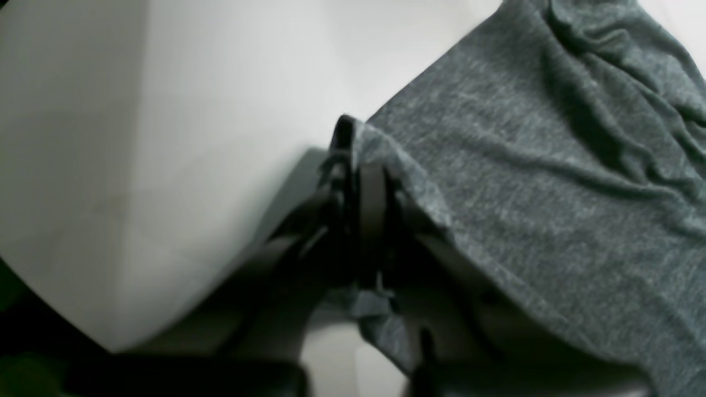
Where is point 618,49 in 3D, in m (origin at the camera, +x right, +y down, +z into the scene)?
(0.195, -0.114, 0.222)

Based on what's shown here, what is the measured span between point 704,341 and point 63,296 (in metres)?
0.42

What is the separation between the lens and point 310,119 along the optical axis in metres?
0.17

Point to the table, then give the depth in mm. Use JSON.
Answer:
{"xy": [166, 111], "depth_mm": 154}

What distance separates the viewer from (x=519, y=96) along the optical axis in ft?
0.66

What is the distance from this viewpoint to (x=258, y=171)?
0.524ft

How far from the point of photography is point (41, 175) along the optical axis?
13.9 centimetres

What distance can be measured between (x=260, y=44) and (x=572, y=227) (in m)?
0.23

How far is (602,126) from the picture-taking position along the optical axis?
213mm

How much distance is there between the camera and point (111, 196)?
0.475ft

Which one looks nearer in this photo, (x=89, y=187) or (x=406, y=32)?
(x=89, y=187)

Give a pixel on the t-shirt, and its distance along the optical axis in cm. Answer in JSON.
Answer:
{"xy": [551, 193], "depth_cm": 20.2}

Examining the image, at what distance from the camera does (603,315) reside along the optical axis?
204 millimetres

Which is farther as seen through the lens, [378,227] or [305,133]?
[305,133]

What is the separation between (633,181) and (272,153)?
0.26m

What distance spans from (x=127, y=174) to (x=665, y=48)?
0.39 metres

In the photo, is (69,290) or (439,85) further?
(439,85)

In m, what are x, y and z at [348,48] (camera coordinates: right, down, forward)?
(-0.006, -0.091, 0.178)

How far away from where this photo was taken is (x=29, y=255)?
135 mm
